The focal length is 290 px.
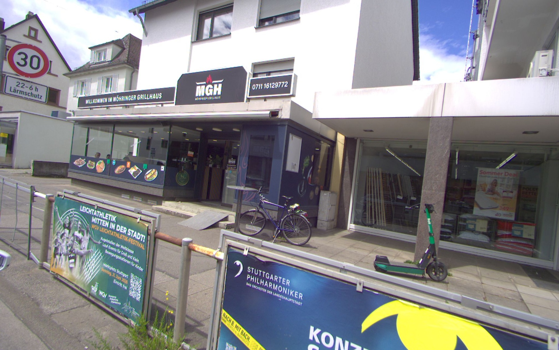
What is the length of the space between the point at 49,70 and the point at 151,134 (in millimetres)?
7267

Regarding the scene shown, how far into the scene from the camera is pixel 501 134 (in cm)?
634

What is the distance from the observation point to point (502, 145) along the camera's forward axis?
720 centimetres

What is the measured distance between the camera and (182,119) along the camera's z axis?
26.7ft

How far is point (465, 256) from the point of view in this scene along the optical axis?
6.96m

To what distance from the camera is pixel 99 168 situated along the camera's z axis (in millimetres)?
11138

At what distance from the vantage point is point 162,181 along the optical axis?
9095 mm

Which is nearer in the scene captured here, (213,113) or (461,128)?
(461,128)

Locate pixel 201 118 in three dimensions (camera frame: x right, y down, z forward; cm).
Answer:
(-215, -167, 777)

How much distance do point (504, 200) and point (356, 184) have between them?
3.70 meters

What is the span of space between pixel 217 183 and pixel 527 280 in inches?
360

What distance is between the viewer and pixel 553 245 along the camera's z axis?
262 inches

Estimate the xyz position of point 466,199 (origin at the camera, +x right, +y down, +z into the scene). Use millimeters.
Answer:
(9476, 820, 14653)

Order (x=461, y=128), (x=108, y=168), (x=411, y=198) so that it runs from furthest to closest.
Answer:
(x=108, y=168), (x=411, y=198), (x=461, y=128)

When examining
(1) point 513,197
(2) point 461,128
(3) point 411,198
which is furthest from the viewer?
(3) point 411,198

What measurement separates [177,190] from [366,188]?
20.5 ft

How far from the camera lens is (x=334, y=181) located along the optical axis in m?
9.17

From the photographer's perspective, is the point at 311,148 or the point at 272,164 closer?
the point at 272,164

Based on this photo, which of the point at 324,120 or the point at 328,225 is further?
the point at 328,225

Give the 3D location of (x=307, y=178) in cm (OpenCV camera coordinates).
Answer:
(74, -11, 790)

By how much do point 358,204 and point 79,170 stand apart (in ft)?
37.0

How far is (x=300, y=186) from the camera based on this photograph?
7.64 m

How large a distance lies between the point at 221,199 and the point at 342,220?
491cm
